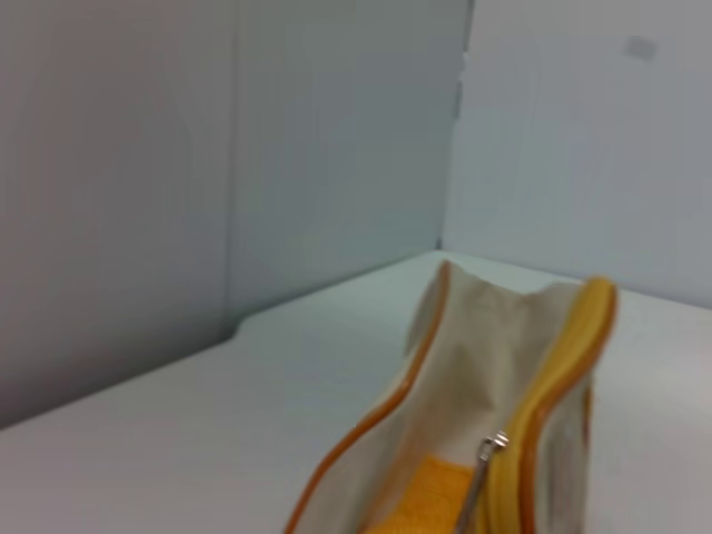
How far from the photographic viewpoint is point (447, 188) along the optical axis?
0.875 meters

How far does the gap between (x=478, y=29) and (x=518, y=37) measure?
51mm

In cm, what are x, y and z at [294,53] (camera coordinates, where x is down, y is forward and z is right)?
(-18.0, 56.6, -4.5)

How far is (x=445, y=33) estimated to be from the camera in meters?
0.787

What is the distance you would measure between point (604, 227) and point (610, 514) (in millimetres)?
493

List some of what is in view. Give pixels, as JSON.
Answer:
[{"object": "bag", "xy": [466, 345]}]

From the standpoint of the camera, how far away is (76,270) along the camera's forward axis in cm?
42.6

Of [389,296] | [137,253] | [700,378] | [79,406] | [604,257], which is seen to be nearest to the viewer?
[79,406]

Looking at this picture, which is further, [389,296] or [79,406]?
[389,296]

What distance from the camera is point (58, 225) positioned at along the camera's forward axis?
40.9cm

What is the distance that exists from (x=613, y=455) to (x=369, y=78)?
42.2 cm

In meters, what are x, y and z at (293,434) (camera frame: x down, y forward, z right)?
(0.095, 0.394, -0.032)

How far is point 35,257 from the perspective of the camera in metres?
0.400

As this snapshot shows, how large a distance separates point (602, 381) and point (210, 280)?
1.018ft

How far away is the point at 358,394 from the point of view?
452mm

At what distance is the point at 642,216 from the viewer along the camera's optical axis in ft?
2.493

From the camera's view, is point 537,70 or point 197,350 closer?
point 197,350

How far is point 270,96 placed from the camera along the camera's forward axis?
1.810 feet
